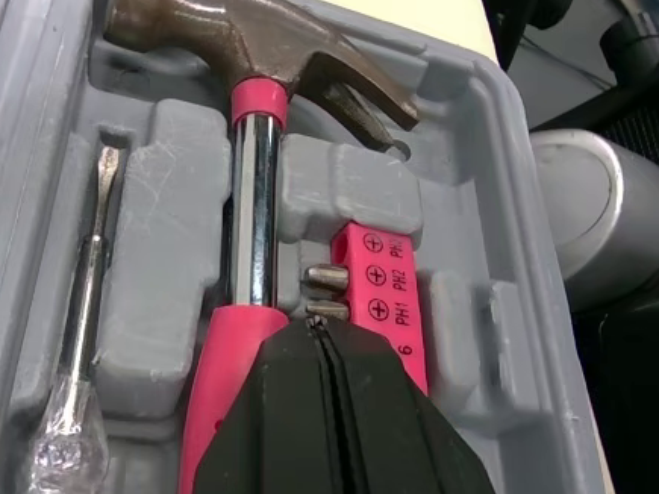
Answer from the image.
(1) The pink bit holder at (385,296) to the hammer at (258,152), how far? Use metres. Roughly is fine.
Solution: 0.04
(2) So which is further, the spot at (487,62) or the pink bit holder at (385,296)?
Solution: spot at (487,62)
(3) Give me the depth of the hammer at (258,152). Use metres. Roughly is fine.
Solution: 0.13
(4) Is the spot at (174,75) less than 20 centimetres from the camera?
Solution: Yes.
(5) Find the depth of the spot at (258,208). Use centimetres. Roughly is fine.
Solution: 12
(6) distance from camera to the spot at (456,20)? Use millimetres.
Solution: 196
